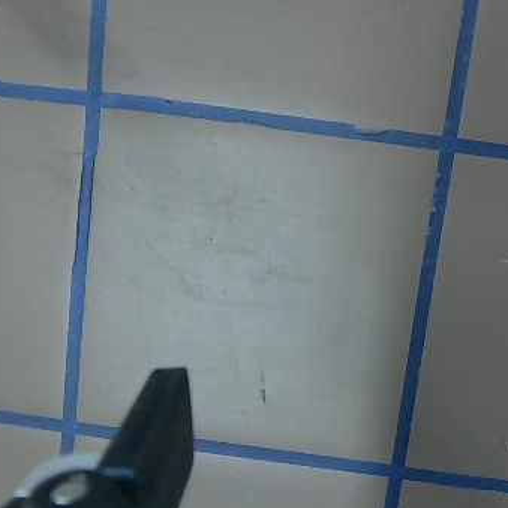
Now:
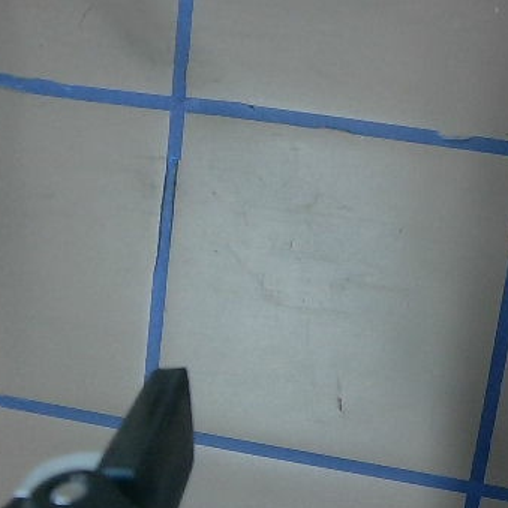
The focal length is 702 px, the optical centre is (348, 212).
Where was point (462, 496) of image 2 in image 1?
[384, 480]
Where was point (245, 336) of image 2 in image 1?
[167, 330]
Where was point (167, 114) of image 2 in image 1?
[82, 109]
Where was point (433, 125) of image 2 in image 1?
[349, 118]
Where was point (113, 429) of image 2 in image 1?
[34, 428]
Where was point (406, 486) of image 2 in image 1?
[330, 472]
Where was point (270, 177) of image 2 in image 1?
[189, 172]
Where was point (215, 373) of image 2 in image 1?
[137, 369]
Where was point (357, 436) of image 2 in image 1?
[281, 426]
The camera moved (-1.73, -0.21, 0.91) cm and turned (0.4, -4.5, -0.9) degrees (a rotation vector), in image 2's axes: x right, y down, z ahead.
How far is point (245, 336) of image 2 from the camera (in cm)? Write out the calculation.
In image 1: (167, 330)
Lens distortion: small
With the camera's turn undone = (167, 330) rotated by (-0.4, 4.5, 0.9) degrees = (223, 331)
Shift in x = 223 - 245 = -22 px
Pixels from centre = 223 - 348 = -125 px
Depth = (focal length * move right - pixels from centre * move ahead) / shift = (702 * (-1.73) - (-125) * 0.91) / (-22) = (-1214.46 - (-113.75)) / (-22) = -1100.71 / (-22) = 50.0 cm
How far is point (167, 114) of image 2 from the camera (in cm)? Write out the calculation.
In image 1: (82, 109)
Lens distortion: small
With the camera's turn undone = (82, 109) rotated by (-0.4, 4.5, 0.9) degrees = (145, 113)
Shift in x = 145 - 167 = -22 px
Pixels from centre = 145 - 348 = -203 px
Depth = (focal length * move right - pixels from centre * move ahead) / shift = (702 * (-1.73) - (-203) * 0.91) / (-22) = (-1214.46 - (-184.73)) / (-22) = -1029.73 / (-22) = 46.8 cm
